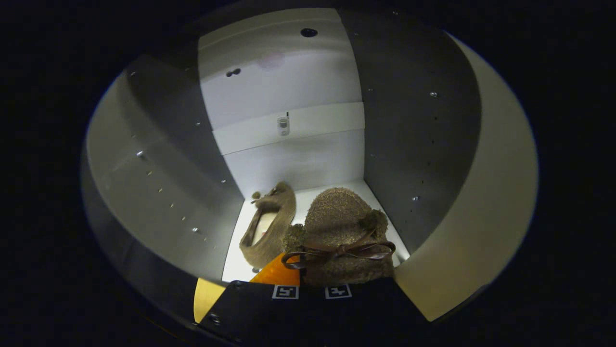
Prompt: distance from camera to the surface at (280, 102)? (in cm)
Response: 29.1

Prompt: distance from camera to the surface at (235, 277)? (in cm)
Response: 21.5

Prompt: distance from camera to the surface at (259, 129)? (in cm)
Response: 32.2

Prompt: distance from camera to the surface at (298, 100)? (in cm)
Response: 29.3

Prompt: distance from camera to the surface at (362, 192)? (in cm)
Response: 38.6

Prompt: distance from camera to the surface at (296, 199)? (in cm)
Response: 40.3

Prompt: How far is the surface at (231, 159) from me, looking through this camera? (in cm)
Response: 35.5

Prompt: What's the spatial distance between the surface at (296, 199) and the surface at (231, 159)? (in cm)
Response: 20.4

